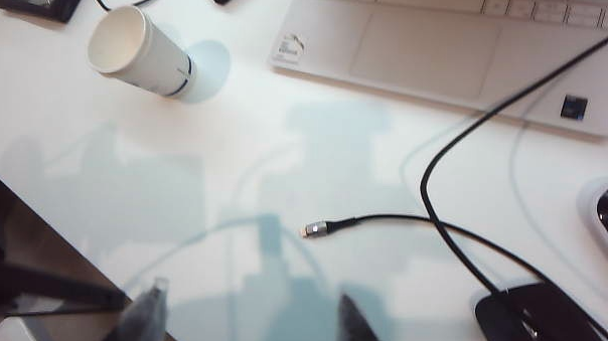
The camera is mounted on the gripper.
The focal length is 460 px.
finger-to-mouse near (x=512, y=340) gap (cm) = 25.1
